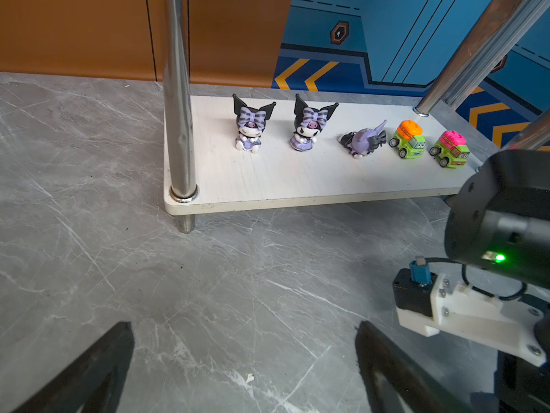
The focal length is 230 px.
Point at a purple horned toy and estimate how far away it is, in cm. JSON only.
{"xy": [363, 141], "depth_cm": 30.6}
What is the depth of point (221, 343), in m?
0.228
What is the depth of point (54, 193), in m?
0.293
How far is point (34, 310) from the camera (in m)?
0.219
